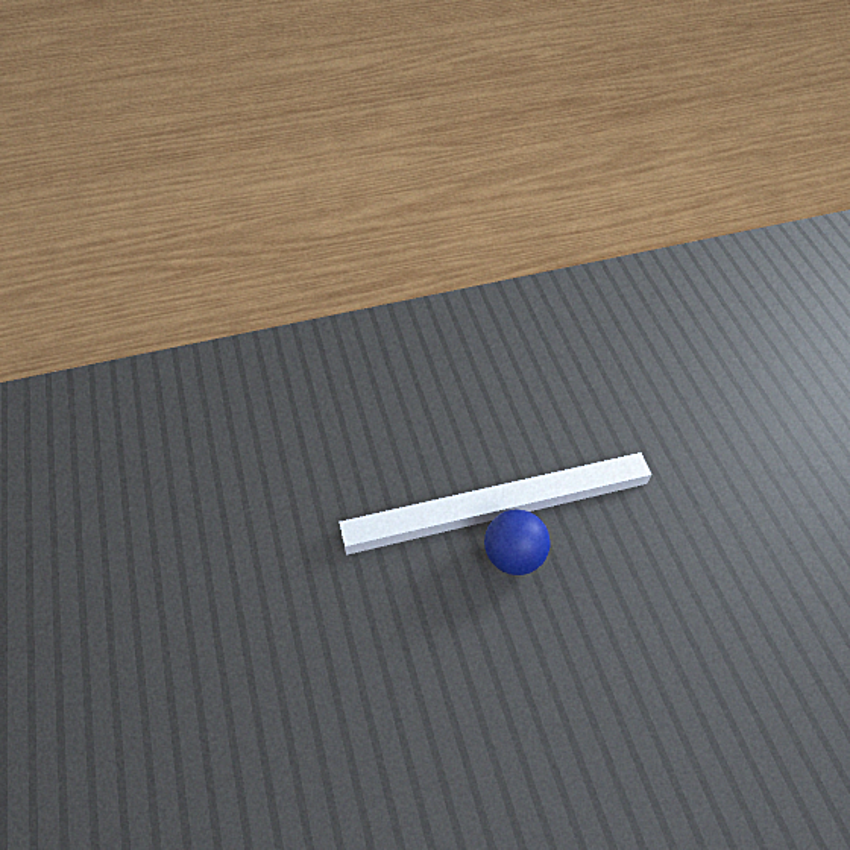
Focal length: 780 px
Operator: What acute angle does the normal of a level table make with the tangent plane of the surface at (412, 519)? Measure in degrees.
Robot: Approx. 90°
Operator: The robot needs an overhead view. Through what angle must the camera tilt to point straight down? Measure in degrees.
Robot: Approx. 34°
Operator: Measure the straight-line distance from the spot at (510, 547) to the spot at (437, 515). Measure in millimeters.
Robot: Approx. 58 millimetres
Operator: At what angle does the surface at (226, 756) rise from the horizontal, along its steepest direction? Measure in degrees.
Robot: Approx. 0°
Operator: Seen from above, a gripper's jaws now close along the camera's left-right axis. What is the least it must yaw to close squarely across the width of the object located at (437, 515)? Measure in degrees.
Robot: Approx. 73°
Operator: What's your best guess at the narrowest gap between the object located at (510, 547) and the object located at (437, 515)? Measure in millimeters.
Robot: Approx. 8 millimetres
